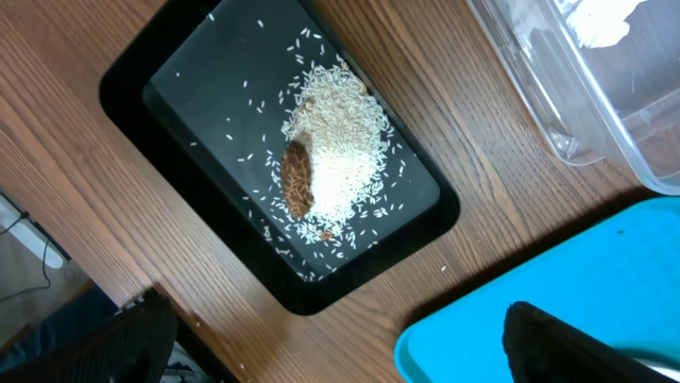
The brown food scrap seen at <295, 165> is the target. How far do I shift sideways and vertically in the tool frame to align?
Left by 3.8cm and down by 3.5cm
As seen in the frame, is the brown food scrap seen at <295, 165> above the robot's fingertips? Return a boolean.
True
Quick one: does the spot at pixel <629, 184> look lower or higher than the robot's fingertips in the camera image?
Higher
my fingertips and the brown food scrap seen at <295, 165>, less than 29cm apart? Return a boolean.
True
